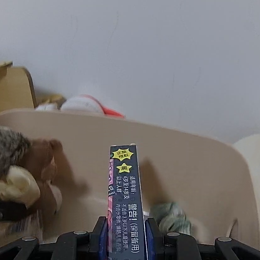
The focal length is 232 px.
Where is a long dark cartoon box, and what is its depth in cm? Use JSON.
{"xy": [126, 201], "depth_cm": 13.8}
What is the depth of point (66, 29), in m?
0.375
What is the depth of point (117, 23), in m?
0.342
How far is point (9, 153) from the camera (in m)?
0.223
